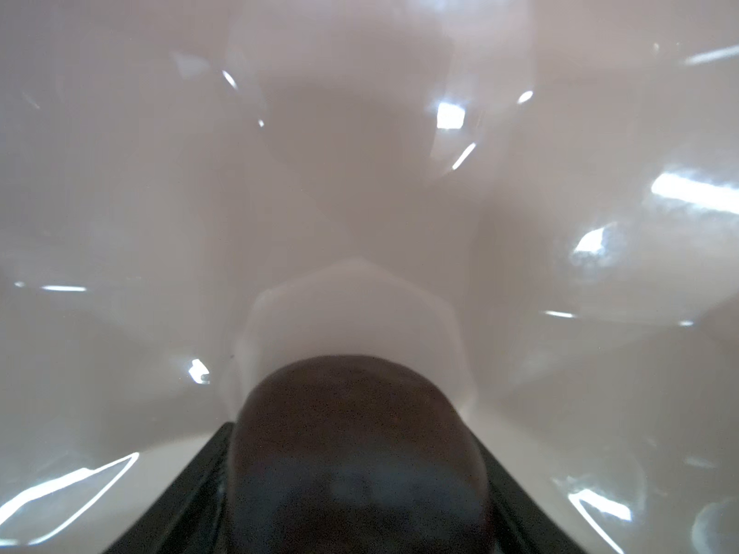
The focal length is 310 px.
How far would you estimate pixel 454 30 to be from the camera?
6.2 centimetres

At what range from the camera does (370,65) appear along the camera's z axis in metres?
0.06

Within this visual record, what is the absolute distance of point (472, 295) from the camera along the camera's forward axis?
87 mm

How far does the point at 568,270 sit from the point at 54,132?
4.65 inches

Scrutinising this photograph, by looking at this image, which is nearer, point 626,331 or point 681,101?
point 681,101

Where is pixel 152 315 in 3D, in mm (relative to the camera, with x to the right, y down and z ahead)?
(-58, 10, 78)

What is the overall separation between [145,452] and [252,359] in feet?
0.14

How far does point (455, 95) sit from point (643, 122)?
0.126ft

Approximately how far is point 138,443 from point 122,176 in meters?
0.07

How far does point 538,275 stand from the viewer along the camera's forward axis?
84 mm

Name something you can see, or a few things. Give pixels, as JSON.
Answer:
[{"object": "brown fruit", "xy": [359, 456]}]

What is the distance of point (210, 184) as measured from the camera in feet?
0.22

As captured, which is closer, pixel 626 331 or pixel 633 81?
pixel 633 81

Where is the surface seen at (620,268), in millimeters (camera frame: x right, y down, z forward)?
(61, -2, 82)

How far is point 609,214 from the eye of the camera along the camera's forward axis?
7.7cm

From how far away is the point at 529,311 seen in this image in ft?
0.29

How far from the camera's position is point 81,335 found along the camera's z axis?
0.07 m

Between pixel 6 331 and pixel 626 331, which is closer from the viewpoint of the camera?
pixel 6 331
